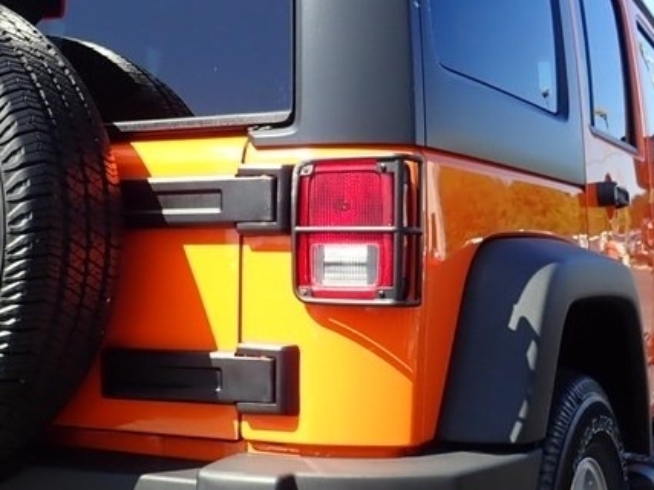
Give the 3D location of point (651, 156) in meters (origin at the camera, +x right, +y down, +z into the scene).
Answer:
(1.16, -0.31, 4.45)

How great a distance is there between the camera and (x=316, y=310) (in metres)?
2.21

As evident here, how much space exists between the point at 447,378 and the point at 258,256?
16.9 inches

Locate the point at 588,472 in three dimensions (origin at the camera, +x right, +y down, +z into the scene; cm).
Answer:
(58, 51, 277)

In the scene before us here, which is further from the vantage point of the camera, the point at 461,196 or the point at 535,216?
the point at 535,216

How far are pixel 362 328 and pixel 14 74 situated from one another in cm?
77

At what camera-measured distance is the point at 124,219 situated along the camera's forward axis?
2.36 metres

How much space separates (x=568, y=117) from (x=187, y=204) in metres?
1.33

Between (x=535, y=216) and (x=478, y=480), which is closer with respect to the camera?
(x=478, y=480)

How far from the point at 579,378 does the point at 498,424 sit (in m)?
0.49

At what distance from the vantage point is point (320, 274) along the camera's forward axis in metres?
2.20

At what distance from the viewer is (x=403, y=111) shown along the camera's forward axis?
2257 millimetres

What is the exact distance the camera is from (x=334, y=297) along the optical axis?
2.18 metres

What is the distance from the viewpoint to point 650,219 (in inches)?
166

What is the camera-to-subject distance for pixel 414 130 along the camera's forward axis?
7.42 ft

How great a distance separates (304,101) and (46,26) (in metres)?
0.72

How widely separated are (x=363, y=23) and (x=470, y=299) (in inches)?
22.5

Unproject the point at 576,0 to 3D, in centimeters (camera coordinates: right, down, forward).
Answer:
(70, -69, 353)

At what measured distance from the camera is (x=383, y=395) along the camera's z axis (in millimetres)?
2200

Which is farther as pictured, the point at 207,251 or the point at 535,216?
the point at 535,216

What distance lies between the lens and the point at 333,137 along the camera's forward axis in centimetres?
223
